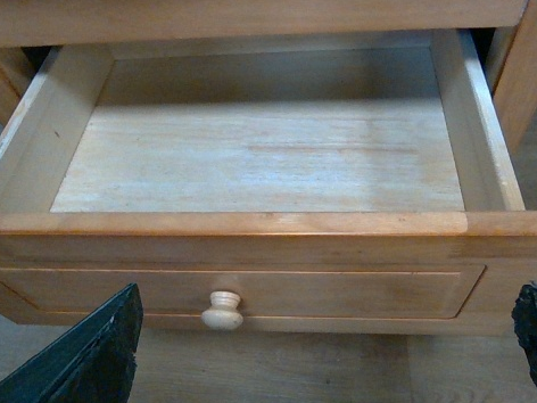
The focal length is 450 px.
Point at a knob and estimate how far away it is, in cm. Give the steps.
Pixel: (222, 317)
Edges: (222, 292), (222, 329)
Apparent size = 329 - 292 = 37 px
Physical size ~ 2.2 cm
Depth = focal length * physical size / apparent size = 450 * 2.2 / 37 = 26.8 cm
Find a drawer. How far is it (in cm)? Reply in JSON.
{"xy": [323, 178], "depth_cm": 36.5}
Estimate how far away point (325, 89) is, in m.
0.422
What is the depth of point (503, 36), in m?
0.303
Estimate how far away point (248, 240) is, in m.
0.221
